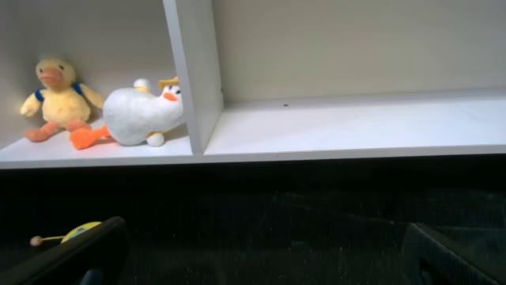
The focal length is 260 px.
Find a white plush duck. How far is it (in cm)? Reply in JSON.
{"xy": [142, 115], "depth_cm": 33.0}
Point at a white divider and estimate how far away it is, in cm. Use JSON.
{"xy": [194, 75], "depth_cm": 29.5}
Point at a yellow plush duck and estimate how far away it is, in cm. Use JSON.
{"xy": [54, 100], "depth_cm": 40.5}
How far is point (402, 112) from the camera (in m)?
0.399
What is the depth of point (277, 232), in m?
0.317
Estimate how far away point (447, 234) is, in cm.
29.4
